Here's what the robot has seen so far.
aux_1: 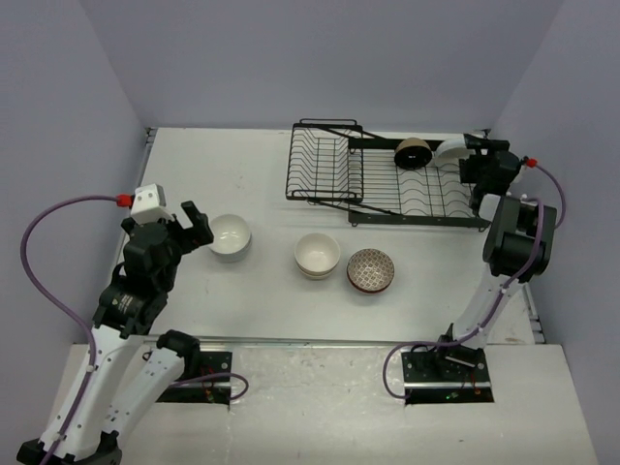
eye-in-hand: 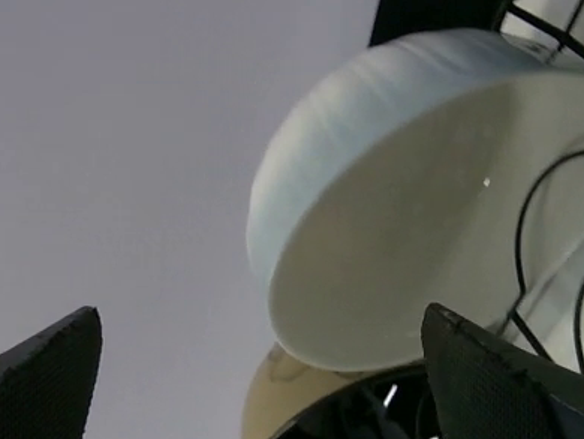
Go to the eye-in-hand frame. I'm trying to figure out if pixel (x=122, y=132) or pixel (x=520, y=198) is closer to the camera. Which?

Of the two, pixel (x=122, y=132) and pixel (x=520, y=198), the one nearest the camera is pixel (x=520, y=198).

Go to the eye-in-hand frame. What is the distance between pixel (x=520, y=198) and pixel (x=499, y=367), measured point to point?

From pixel (x=520, y=198) to pixel (x=499, y=367) it is 11.9 cm.

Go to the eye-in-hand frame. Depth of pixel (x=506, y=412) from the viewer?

The z-distance from the camera to pixel (x=506, y=412) is 9.9 cm.

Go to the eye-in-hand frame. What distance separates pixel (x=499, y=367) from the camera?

The estimated depth of pixel (x=499, y=367) from the camera is 10.3 cm.

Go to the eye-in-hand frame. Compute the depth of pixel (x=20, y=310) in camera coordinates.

The depth of pixel (x=20, y=310) is 41.5 cm.

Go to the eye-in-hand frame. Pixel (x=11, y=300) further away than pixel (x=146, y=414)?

Nope.

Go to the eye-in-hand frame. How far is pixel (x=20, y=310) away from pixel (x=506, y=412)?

The vector from pixel (x=20, y=310) to pixel (x=506, y=412) has a length of 39.3 cm.

